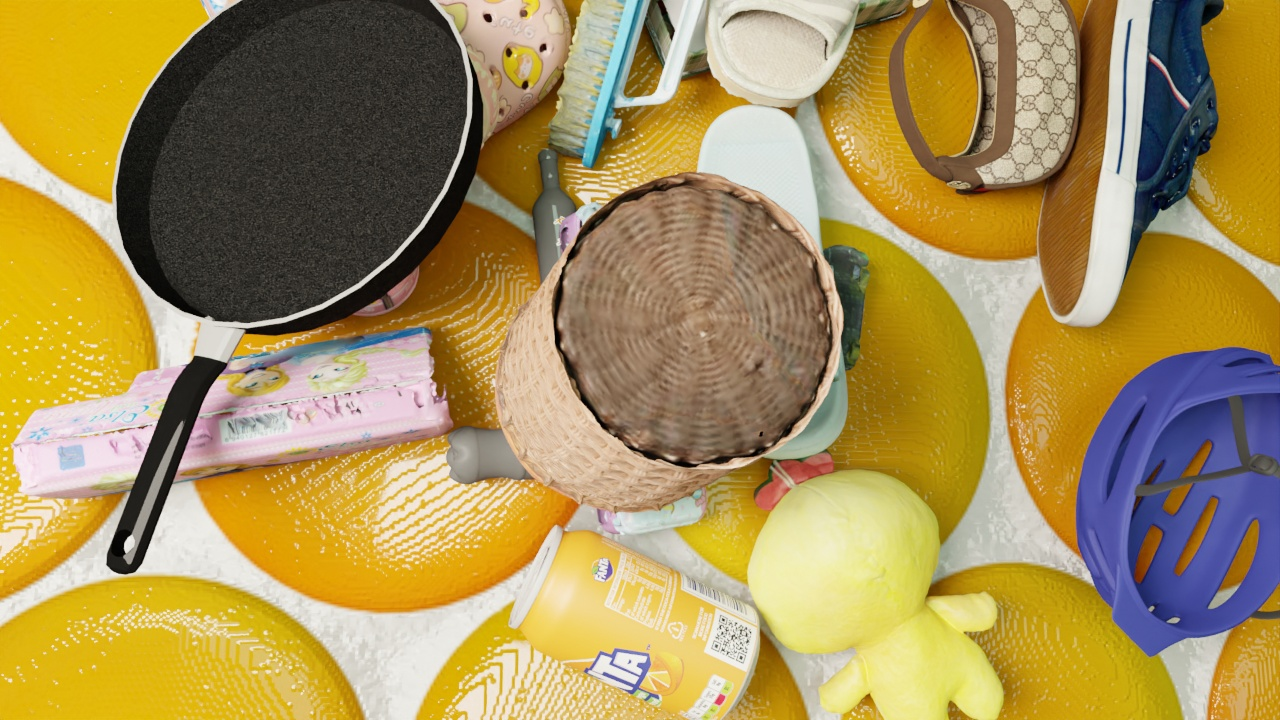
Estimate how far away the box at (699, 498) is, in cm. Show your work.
Edge pixels: (561, 219), (678, 528)
True size parallel to the image plane ≈ 21.5 cm
Size in the image = sqrt((678 - 561)^2 + (528 - 219)^2) = 330 px
Focal length ≈ 920 px
Depth = focal length * true size / size in the image = 920 * 21.5 / 330 = 59.9 cm
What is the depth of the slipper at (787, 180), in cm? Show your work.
Edge pixels: (740, 105), (821, 452)
True size parallel to the image plane ≈ 23.5 cm
Size in the image = sqrt((821 - 740)^2 + (452 - 105)^2) = 356 px
Depth = focal length * true size / size in the image = 920 * 23.5 / 356 = 60.7 cm
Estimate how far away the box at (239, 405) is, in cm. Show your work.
Edge pixels: (13, 452), (434, 380)
True size parallel to the image plane ≈ 25.3 cm
Size in the image = sqrt((434 - 13)^2 + (452 - 380)^2) = 427 px
Depth = focal length * true size / size in the image = 920 * 25.3 / 427 = 54.5 cm
